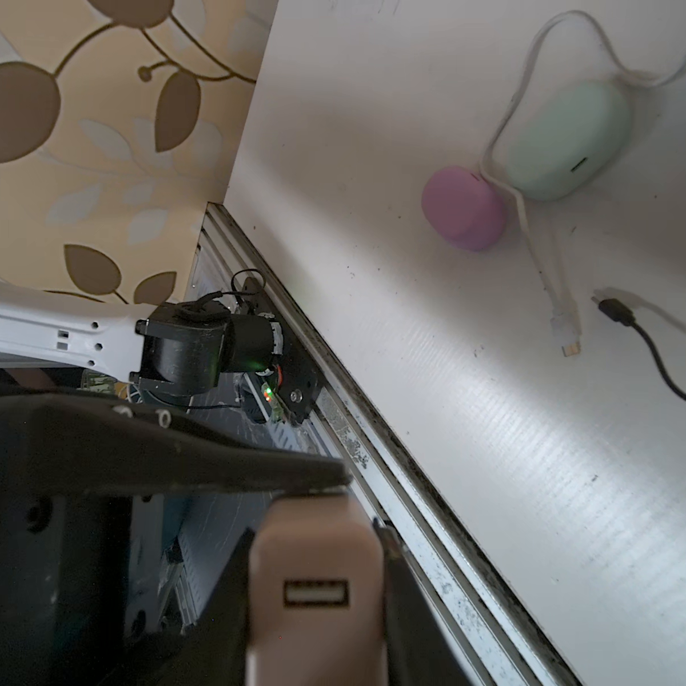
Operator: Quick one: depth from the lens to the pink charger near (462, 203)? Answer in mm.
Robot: 245 millimetres or so.
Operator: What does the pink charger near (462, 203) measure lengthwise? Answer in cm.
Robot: I'd put the pink charger near (462, 203) at 5.8 centimetres.
